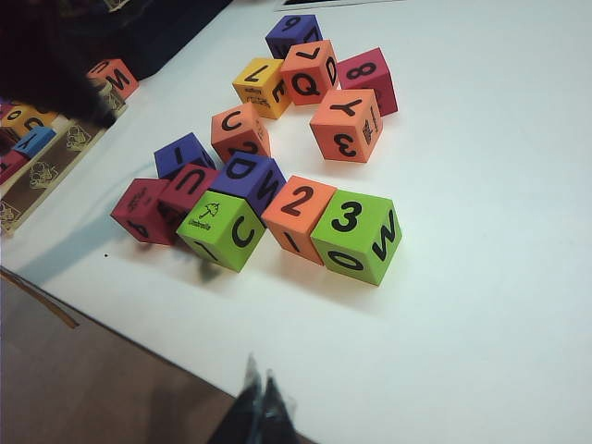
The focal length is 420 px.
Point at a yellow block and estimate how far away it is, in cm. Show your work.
Position in the image: (260, 85)
Endpoints: (245, 67), (289, 102)
Size in the image = √((289 - 245)² + (102 - 67)²) = 56 px
Real size ≈ 6.8 cm
Depth = focal length × real size / size in the image = 420 × 6.8 / 56 = 51.0 cm
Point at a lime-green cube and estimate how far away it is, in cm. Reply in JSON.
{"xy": [356, 233], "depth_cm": 31.4}
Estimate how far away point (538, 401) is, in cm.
25.4
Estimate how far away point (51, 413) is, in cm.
130.1
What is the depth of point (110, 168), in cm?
58.9
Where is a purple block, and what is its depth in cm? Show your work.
Position in the image: (294, 30)
Endpoints: (268, 45), (316, 21)
Size in the image = √((316 - 268)² + (45 - 21)²) = 54 px
Real size ≈ 6.7 cm
Depth = focal length × real size / size in the image = 420 × 6.7 / 54 = 52.1 cm
